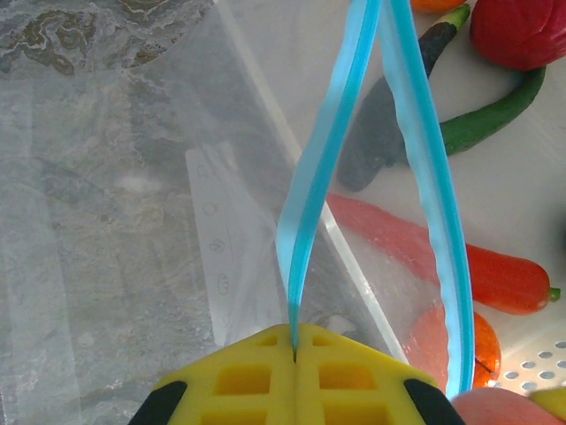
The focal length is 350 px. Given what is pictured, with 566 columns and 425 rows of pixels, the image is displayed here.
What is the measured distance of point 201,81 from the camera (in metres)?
0.255

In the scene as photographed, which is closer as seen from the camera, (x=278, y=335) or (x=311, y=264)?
(x=278, y=335)

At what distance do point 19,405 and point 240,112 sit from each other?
0.833 ft

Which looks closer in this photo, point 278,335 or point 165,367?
point 278,335

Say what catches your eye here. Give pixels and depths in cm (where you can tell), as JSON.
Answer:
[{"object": "zipper", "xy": [329, 150]}, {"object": "white basket", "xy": [535, 370], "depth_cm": 24.0}, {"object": "cucumber", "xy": [495, 110], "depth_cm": 25.2}, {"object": "zip-top bag", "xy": [133, 186], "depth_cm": 24.7}, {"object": "red pepper", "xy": [522, 30], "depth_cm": 22.1}, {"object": "carrot", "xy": [500, 277], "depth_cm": 23.5}]

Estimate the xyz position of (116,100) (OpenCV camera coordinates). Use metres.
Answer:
(-0.123, -0.081, 0.248)

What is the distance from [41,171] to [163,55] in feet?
0.393

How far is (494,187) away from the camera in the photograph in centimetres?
27.0

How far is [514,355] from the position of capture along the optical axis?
10.30 inches

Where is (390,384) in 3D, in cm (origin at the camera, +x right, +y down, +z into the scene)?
(1.8, 3.0, 6.1)

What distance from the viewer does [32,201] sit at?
24.0 centimetres

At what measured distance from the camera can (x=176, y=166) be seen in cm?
25.1

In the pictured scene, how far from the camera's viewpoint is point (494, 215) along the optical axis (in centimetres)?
27.0

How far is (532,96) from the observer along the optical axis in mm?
258

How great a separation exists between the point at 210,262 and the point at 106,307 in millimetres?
79

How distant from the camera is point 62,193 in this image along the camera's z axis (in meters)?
0.242

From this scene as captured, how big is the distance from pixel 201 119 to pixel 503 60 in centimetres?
22.3
